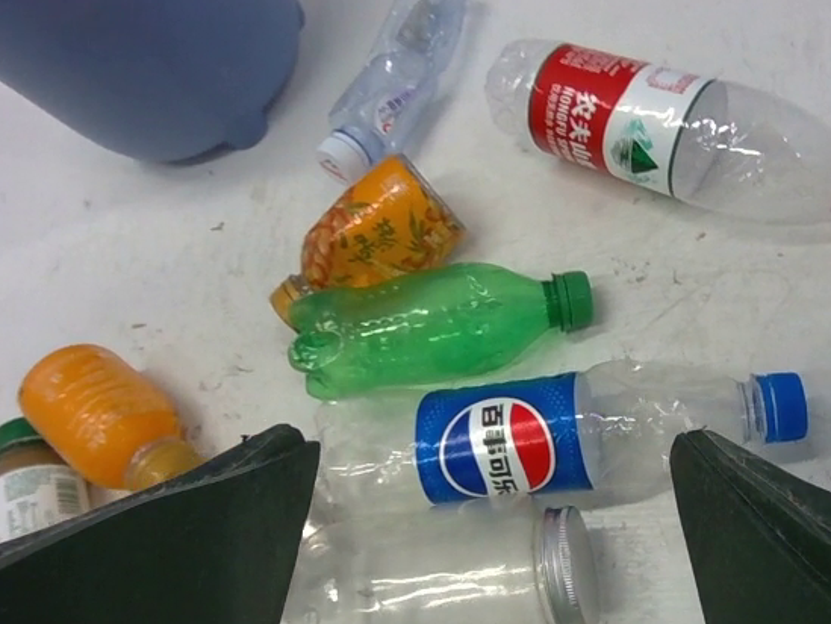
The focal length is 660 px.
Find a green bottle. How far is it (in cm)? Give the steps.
Location: (439, 326)
Edge pixels: (289, 351), (590, 297)
Span in pixels = sqrt((590 - 289)^2 + (351 - 297)^2) = 306 px
Actual span ≈ 15.7 cm
Distance = focal length * actual span / span in pixels = 660 * 15.7 / 306 = 33.9 cm
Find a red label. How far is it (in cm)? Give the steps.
Location: (586, 76)
Edge pixels: (558, 157), (597, 52)
Span in pixels = sqrt((597 - 558)^2 + (157 - 52)^2) = 112 px
Actual span ≈ 5.8 cm
Distance = focal length * actual span / span in pixels = 660 * 5.8 / 112 = 34.2 cm
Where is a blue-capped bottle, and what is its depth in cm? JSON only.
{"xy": [568, 432], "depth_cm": 28.2}
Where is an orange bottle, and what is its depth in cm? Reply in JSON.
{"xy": [105, 417], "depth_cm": 37.6}
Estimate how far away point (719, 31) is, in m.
0.41
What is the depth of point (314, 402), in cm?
40.1
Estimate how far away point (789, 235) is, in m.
0.35
